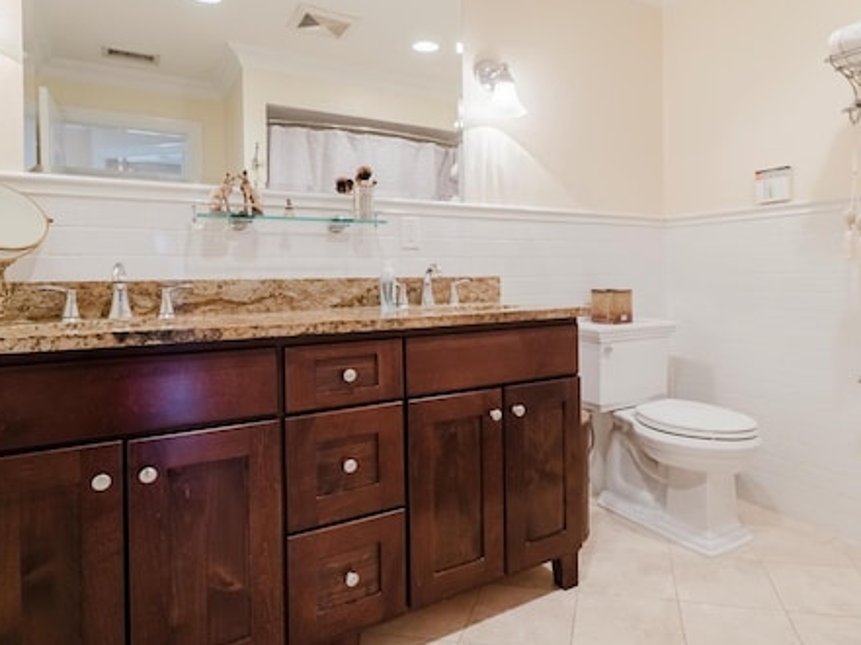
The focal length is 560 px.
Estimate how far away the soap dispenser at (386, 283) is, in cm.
198.8
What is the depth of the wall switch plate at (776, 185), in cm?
243.9
